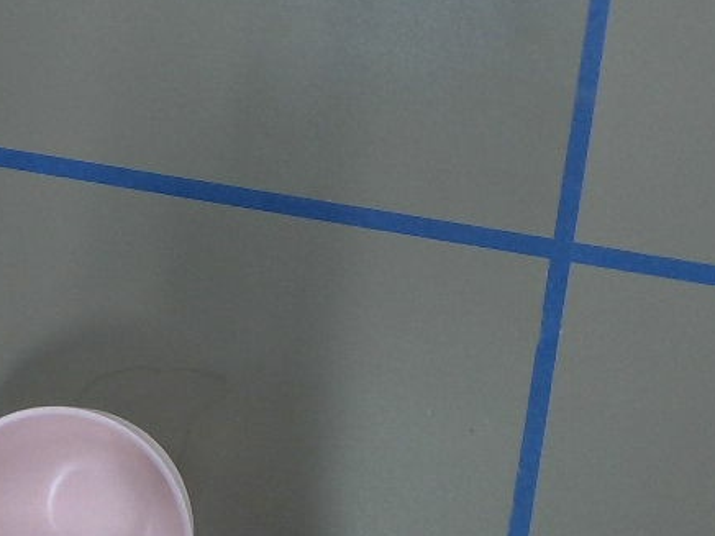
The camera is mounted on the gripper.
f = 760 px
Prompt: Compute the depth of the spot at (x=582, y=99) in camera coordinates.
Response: It's roughly 37.3 centimetres from the lens.

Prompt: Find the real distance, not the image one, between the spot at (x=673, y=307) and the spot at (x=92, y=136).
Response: My estimate is 29.9 centimetres.

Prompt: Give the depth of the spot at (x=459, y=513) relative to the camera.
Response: The depth is 37.7 centimetres.

